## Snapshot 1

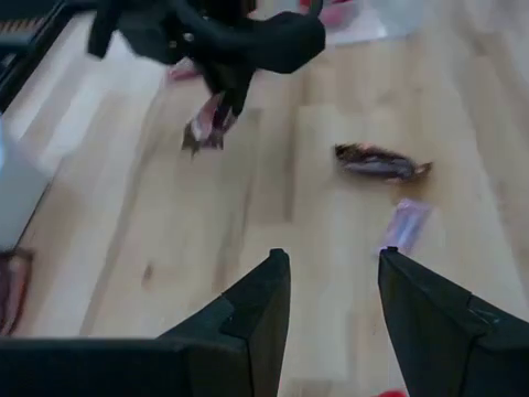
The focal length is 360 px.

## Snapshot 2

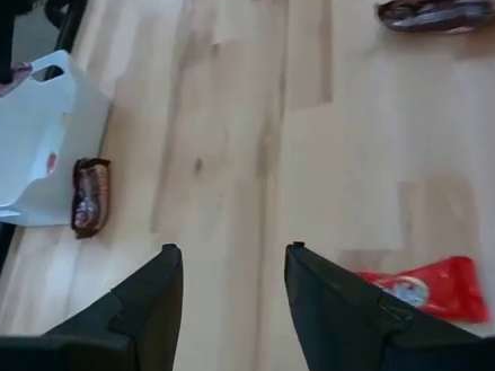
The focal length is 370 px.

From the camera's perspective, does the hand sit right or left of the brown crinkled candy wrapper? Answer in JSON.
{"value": "right"}
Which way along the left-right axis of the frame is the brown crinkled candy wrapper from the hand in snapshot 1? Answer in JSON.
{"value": "right"}
